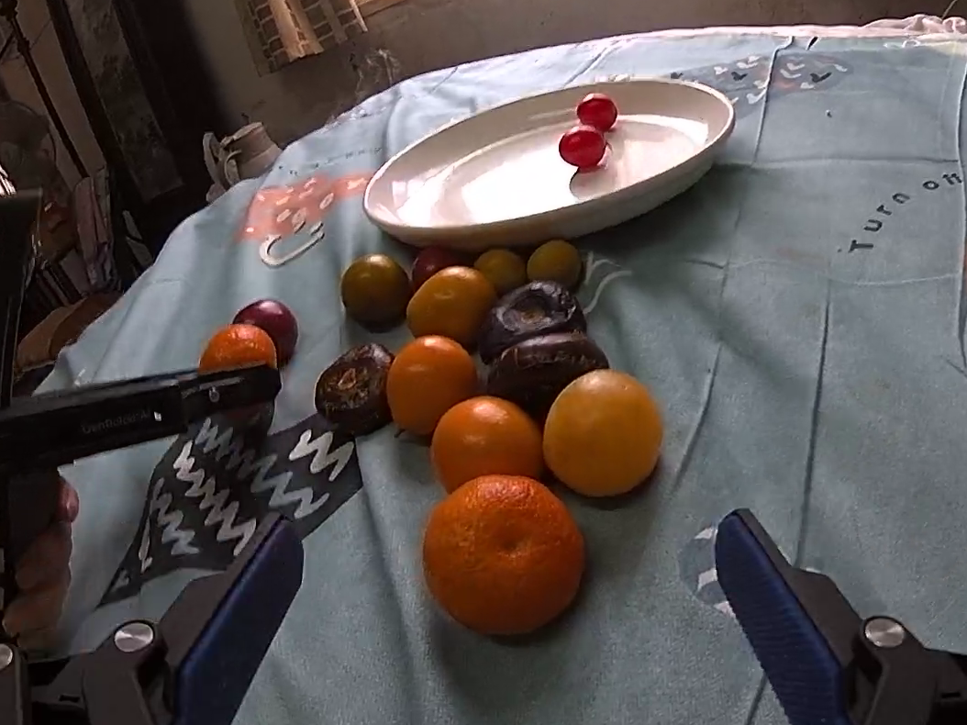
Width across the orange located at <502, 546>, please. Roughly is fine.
4 cm

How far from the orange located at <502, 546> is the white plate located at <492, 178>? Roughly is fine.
32 cm

